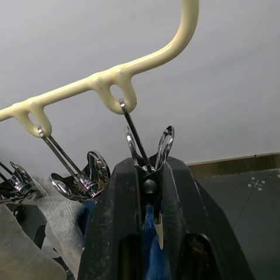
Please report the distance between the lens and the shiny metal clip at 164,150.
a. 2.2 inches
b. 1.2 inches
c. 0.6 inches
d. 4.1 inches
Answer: d
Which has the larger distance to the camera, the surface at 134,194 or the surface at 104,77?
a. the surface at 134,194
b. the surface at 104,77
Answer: b
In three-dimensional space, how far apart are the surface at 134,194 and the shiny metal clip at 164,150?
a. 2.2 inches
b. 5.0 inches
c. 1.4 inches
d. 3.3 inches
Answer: c
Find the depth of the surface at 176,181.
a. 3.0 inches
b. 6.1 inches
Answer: a
